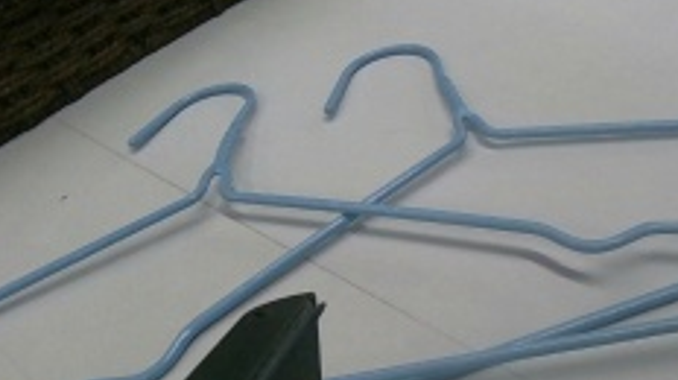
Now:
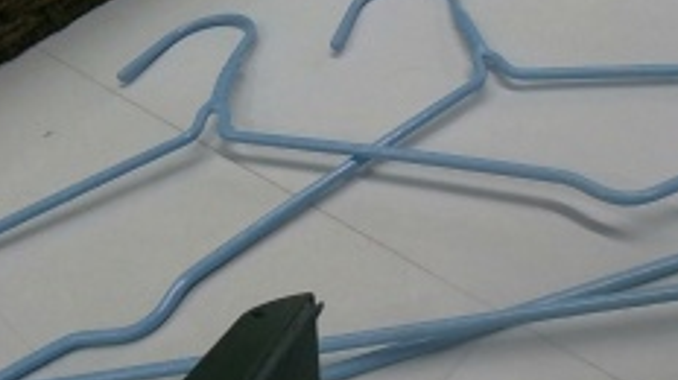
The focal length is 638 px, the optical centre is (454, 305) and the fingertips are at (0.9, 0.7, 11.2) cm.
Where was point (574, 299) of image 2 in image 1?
[546, 340]
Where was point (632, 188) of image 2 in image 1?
[599, 237]
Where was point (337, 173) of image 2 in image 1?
[329, 229]
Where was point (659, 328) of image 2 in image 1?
[624, 365]
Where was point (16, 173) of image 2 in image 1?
[33, 235]
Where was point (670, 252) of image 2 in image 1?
[635, 294]
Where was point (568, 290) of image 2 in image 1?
[542, 332]
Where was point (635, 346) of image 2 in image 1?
out of view
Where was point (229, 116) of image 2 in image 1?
[230, 179]
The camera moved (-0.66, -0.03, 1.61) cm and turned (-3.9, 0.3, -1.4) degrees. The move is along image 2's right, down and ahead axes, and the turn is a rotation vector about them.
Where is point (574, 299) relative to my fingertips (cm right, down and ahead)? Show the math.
Same point in image 1: (546, 340)
Lens distortion: small
Corrected for the turn = (546, 340) rotated by (3.9, -0.3, 1.4) degrees = (542, 299)
Parallax in x = 542 − 574 = -32 px
Pixels from centre = 542 − 454 = 88 px
Depth = (focal length × move right − pixels from centre × move ahead) / parallax = (638 × (-0.66) − 88 × 1.61) / (-32) = (-421.08 − 141.68) / (-32) = -562.76 / (-32) = 17.6 cm
Right of the camera = (x − centre x) × depth / focal length = (574 − 454) × 17.6 / 638 = 3.3 cm
Down from the camera = (y − centre y) × depth / focal length = (299 − 305) × 17.6 / 638 = -0.2 cm
Offset = (right, down, depth) − fingertips = (3.3, -0.2, 17.6) − (0.9, 0.7, 11.2) = (2.4, -0.9, 6.4) cm
Between the fingers? no
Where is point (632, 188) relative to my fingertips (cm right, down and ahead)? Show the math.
Same point in image 1: (599, 237)
Lens distortion: small
Corrected for the turn = (599, 237) rotated by (3.9, -0.3, 1.4) degrees = (599, 196)
Parallax in x = 599 − 632 = -33 px
Pixels from centre = 599 − 454 = 145 px
Depth = (focal length × move right − pixels from centre × move ahead) / parallax = (638 × (-0.66) − 145 × 1.61) / (-33) = (-421.08 − 233.45) / (-33) = -654.53 / (-33) = 19.8 cm
Right of the camera = (x − centre x) × depth / focal length = (632 − 454) × 19.8 / 638 = 5.5 cm
Down from the camera = (y − centre y) × depth / focal length = (188 − 305) × 19.8 / 638 = -3.6 cm
Offset = (right, down, depth) − fingertips = (5.5, -3.6, 19.8) − (0.9, 0.7, 11.2) = (4.6, -4.3, 8.6) cm
Between the fingers? no
